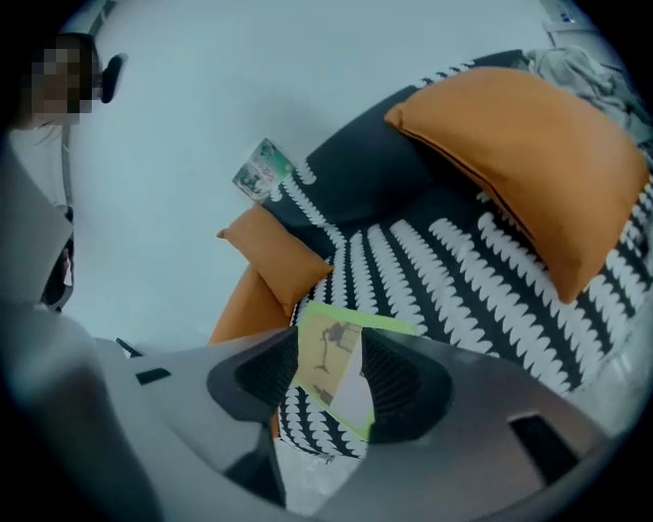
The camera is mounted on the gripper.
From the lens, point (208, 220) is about 58.7 centimeters away.
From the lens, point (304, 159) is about 44.6 centimeters away.
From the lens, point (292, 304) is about 39.5 centimeters away.
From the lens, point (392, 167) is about 37.8 centimeters away.
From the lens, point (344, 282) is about 35.9 centimeters away.
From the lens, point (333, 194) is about 44.4 centimeters away.
